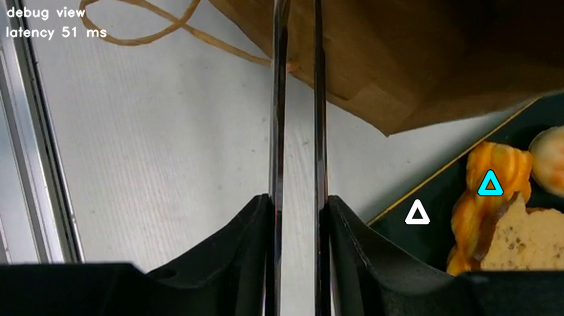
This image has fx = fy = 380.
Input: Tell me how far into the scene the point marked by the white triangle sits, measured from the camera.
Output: 14.7 inches
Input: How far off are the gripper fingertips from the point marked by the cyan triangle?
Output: 11.1 inches
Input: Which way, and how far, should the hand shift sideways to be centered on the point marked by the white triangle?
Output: Right 4.6 inches
